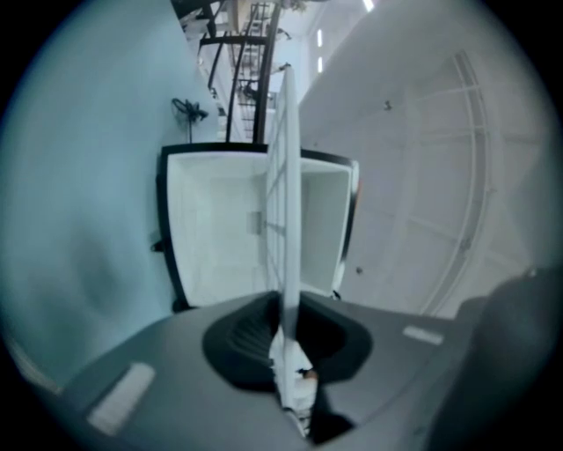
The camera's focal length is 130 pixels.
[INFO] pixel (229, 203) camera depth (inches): 17.2
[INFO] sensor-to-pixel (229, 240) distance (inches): 18.4
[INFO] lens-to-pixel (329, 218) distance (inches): 14.6
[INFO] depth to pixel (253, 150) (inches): 9.4
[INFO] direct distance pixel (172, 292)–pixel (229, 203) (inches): 12.8
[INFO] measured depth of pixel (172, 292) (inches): 10.7
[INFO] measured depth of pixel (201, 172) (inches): 12.4
